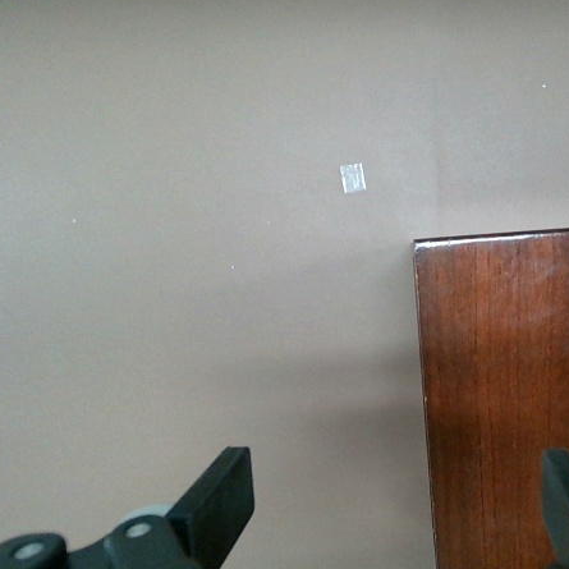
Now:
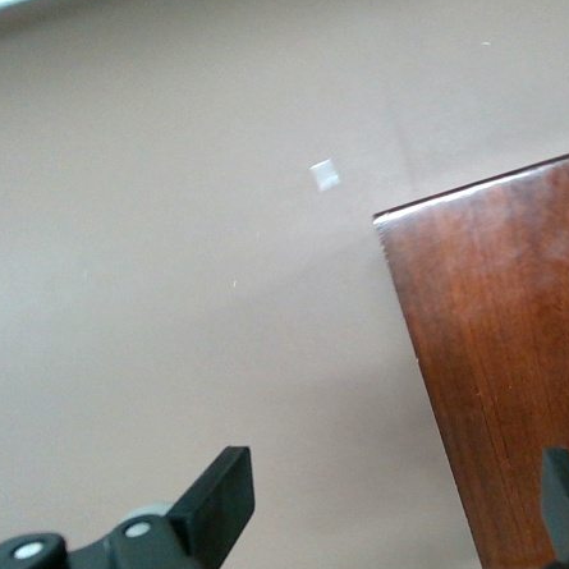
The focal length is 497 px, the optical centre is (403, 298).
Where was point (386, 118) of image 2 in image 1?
[428, 135]
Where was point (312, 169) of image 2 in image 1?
[341, 169]
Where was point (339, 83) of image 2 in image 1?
[388, 89]
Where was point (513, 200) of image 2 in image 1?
[560, 258]
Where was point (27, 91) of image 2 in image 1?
[54, 14]
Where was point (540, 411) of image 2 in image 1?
[538, 476]
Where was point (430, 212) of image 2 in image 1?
[473, 251]
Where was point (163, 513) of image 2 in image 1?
on the gripper
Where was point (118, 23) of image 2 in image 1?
out of view
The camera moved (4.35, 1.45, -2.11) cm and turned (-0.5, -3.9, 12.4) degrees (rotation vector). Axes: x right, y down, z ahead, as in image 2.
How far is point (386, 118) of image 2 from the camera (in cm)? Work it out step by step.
Same point in image 1: (428, 135)
Lens distortion: small
Without the rotation = (428, 135) rotated by (0.5, 3.9, -12.4) degrees = (426, 124)
Parallax in x = 426 - 386 = 40 px
Pixels from centre = 426 - 403 = 23 px
Depth = (focal length * move right - pixels from centre * move ahead) / parallax = (497 * 4.35 - 23 * (-2.11)) / 40 = (2161.95 - (-48.53)) / 40 = 2210.48 / 40 = 55.3 cm
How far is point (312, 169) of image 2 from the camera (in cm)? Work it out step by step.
Same point in image 1: (341, 169)
Lens distortion: small
Without the rotation = (341, 169) rotated by (0.5, 3.9, -12.4) degrees = (348, 178)
Parallax in x = 348 - 312 = 36 px
Pixels from centre = 348 - 403 = -55 px
Depth = (focal length * move right - pixels from centre * move ahead) / parallax = (497 * 4.35 - (-55) * (-2.11)) / 36 = (2161.95 - 116.05) / 36 = 2045.9 / 36 = 56.8 cm
